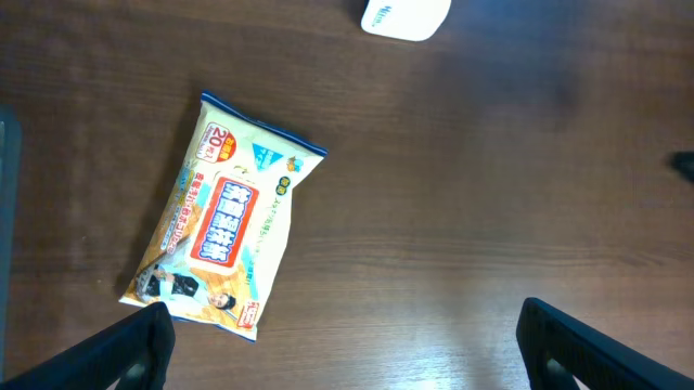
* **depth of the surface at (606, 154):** 20.0 inches
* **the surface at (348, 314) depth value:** 16.1 inches
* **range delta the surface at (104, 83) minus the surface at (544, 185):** -5.0 inches
